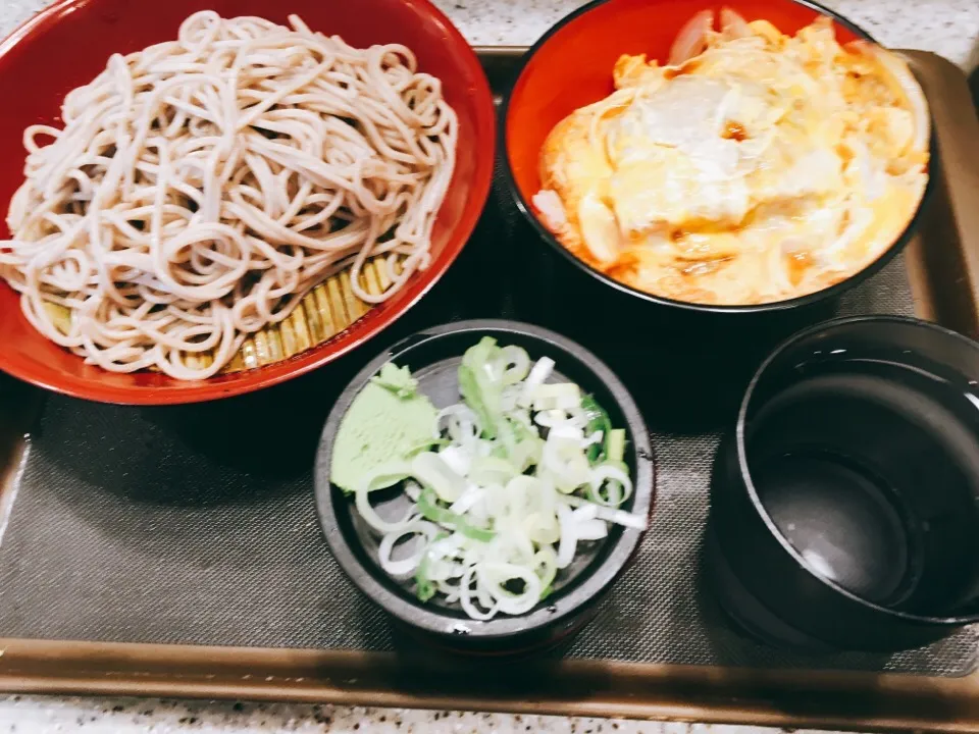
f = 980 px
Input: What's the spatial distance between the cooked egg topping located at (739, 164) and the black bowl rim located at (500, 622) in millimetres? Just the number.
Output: 171
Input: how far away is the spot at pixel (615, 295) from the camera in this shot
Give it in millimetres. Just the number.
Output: 295
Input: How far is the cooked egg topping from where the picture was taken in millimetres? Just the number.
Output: 324
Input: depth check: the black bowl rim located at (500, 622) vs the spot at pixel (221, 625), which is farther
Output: spot at pixel (221, 625)
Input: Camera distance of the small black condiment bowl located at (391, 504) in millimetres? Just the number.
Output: 279
